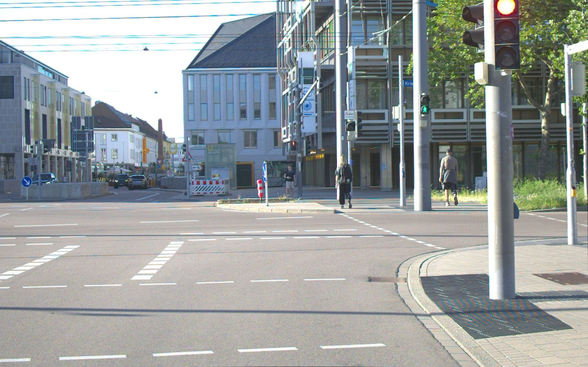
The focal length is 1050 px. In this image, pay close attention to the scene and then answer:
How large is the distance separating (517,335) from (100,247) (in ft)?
37.6

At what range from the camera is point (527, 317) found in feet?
33.4

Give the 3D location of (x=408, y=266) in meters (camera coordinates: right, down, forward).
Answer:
(1.71, 1.26, 15.42)

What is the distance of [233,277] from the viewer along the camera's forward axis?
46.0 feet

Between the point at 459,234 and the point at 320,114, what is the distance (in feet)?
149

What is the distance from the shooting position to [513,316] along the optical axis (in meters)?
10.3

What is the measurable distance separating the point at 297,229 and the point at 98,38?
518 inches

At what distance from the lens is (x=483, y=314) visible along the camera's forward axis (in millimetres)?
10549

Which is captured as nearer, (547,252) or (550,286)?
(550,286)

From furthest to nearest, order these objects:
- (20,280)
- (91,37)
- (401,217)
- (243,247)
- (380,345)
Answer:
1. (91,37)
2. (401,217)
3. (243,247)
4. (20,280)
5. (380,345)

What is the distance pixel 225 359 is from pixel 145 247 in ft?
36.4

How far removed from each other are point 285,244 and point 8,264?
5507 mm

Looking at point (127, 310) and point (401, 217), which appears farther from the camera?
point (401, 217)

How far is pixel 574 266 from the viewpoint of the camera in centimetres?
1482

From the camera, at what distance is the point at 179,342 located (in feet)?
29.4

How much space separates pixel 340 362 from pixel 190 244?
12.0 metres

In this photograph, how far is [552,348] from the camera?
8.43 meters

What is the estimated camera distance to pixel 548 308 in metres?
10.7

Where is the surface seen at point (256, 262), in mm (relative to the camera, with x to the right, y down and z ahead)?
(-536, 1251, 15923)

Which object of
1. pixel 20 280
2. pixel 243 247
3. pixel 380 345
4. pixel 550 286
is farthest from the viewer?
pixel 243 247

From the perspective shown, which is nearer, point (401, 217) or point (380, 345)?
point (380, 345)

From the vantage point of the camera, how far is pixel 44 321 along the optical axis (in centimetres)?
1004

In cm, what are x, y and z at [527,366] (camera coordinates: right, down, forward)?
(177, 139, 788)
